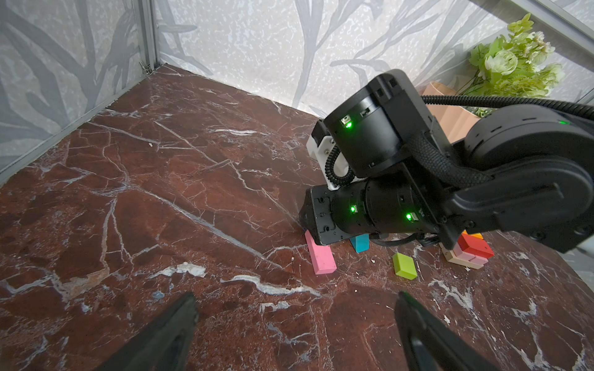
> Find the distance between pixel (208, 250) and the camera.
Approximately 26.3 centimeters.
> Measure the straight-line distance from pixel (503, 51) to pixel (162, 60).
Approximately 80.7 centimeters.
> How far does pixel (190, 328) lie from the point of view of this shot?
Approximately 8.9 centimeters.
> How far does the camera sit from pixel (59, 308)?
Approximately 18.7 centimeters.
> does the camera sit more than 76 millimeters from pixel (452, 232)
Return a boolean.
True
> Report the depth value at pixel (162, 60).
Approximately 55.8 centimeters.
